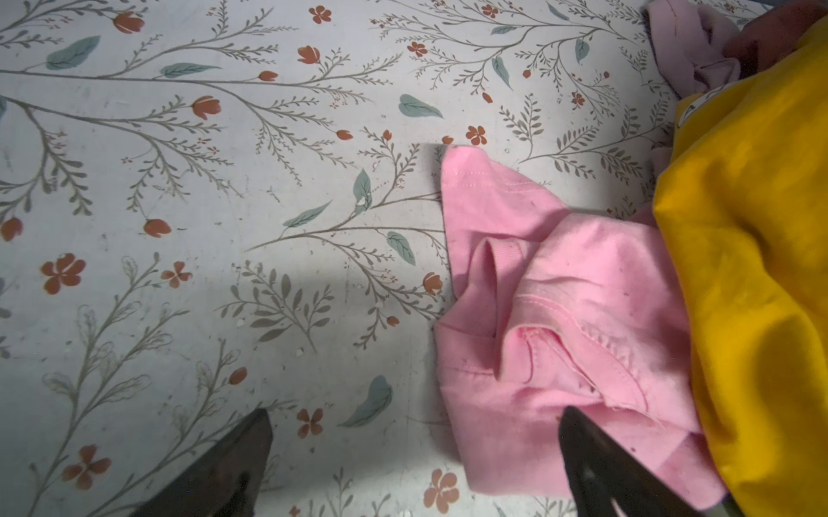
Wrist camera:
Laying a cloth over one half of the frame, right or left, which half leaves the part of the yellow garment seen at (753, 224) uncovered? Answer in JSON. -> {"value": "left"}
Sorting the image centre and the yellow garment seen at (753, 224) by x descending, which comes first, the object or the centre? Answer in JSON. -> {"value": "the object"}
